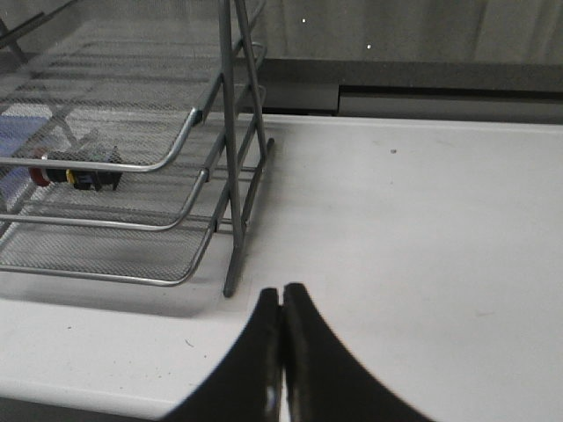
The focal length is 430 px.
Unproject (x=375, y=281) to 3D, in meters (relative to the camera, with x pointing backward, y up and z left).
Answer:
(-0.438, -0.082, -0.097)

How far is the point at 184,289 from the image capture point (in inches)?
17.31

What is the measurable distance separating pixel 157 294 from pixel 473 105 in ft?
1.694

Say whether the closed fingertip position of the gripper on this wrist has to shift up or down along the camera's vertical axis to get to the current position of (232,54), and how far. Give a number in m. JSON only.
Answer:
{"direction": "up", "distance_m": 0.159}

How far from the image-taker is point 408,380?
0.360m

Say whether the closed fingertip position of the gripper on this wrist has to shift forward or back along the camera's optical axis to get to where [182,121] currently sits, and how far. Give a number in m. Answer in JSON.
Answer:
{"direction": "forward", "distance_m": 0.245}

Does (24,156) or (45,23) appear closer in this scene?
(24,156)

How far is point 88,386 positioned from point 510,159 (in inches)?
22.01

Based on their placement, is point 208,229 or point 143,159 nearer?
point 143,159

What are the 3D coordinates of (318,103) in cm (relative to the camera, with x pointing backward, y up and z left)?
(-67.7, 15.3, -6.3)

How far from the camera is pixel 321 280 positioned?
17.45 inches

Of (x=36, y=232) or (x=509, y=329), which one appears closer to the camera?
(x=509, y=329)

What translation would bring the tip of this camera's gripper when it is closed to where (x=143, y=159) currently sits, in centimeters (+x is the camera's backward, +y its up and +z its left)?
(-21.7, 6.4, 10.6)

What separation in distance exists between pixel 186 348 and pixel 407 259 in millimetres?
240

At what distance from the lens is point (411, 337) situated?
39.0 cm

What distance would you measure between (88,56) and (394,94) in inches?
16.61

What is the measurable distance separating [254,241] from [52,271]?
0.662 ft

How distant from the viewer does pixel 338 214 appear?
516mm

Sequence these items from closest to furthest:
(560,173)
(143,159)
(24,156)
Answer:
(143,159) < (24,156) < (560,173)

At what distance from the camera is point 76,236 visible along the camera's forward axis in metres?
0.499

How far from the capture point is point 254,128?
553 mm

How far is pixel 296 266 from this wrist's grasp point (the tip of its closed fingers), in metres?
0.344

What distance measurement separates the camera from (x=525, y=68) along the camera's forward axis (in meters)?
0.587

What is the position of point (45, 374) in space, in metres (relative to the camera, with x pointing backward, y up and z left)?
(-0.376, -0.149, 0.201)

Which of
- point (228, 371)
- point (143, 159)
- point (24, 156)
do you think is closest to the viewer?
point (228, 371)

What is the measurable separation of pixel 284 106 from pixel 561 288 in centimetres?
44.4

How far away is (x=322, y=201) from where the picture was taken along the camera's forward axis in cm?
53.7
